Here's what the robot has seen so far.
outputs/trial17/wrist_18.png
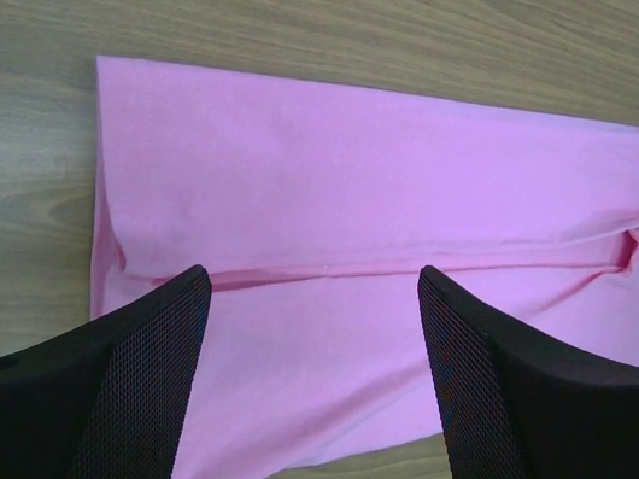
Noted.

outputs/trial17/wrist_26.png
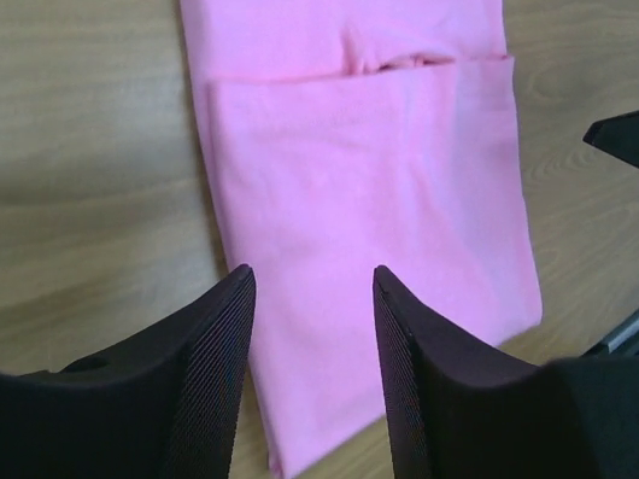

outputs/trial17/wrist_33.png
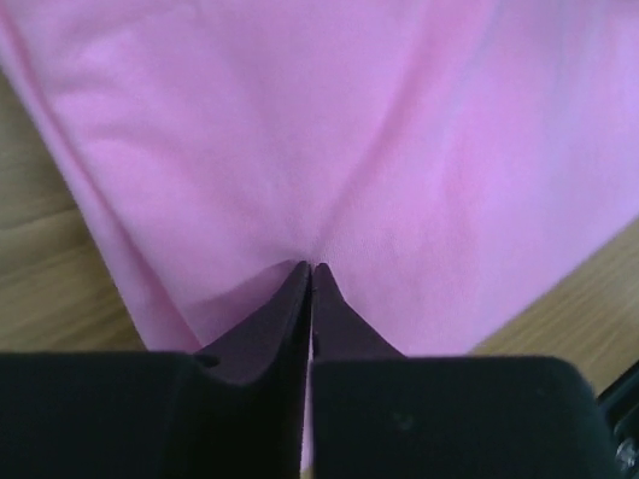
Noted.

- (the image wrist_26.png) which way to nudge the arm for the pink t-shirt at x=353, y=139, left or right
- Right.
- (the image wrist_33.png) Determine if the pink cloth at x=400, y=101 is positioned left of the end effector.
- Nope.
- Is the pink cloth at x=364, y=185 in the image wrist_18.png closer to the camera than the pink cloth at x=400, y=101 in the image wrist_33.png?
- Nope.
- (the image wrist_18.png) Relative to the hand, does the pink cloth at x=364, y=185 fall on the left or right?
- Right.
